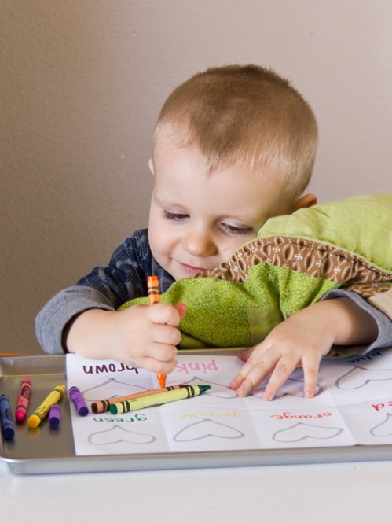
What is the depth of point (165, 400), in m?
0.946
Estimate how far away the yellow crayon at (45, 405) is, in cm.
93.3
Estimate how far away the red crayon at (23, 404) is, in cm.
95.6
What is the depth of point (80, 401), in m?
0.946
